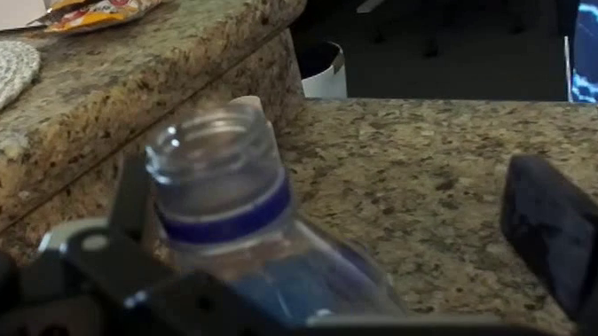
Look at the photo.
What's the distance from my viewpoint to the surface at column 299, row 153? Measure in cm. Looks like 51 cm.
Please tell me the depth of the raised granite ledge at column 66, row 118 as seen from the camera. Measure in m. 0.35 m from the camera.
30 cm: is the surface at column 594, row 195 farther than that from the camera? yep
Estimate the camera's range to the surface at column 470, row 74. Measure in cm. 268 cm, roughly.
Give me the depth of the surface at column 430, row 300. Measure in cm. It's about 35 cm away.
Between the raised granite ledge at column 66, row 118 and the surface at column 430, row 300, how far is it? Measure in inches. I get 8 in.
